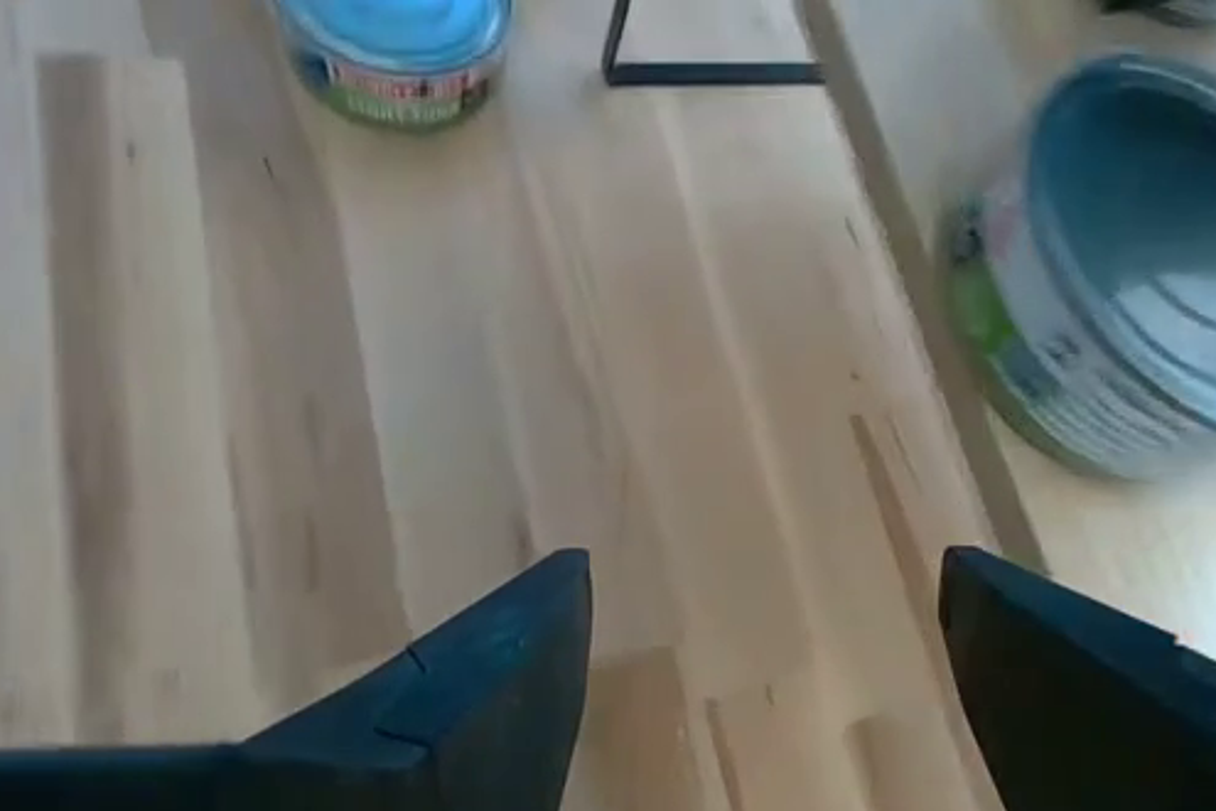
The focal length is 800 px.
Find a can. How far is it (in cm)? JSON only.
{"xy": [1170, 315], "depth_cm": 14.8}
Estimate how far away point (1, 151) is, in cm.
25.9
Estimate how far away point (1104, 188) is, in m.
0.156
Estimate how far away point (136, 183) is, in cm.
27.0
